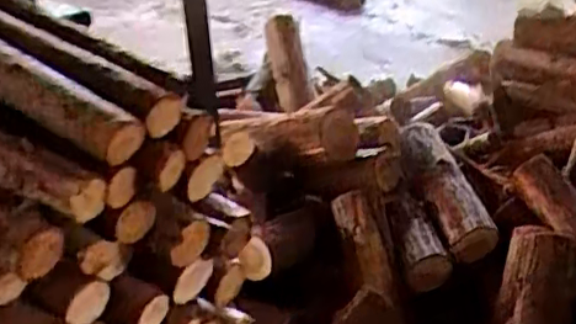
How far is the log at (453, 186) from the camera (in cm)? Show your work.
Edge pixels: (407, 126), (484, 258)
Real size ≈ 35.7 cm
Size in the image = √((484 − 407)² + (258 − 126)²) = 153 px
Focal length ≈ 730 px
Depth = focal length × real size / size in the image = 730 × 35.7 / 153 = 170.3 cm
